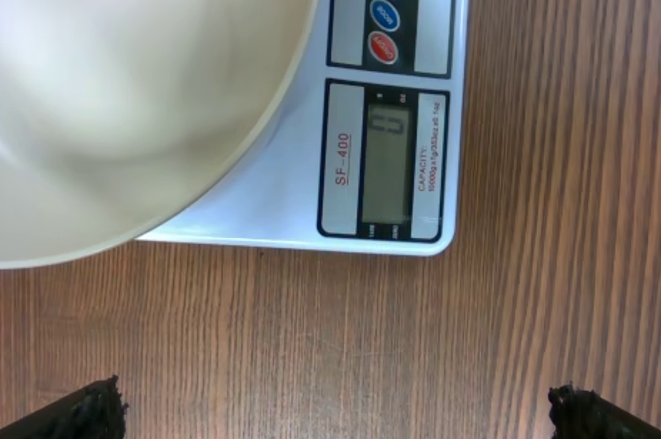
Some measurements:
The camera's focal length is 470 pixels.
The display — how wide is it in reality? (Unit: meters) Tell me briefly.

Just about 0.019m.

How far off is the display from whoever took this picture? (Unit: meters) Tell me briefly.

Approximately 0.203m.

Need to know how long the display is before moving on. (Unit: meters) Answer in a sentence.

It's 0.051m long.

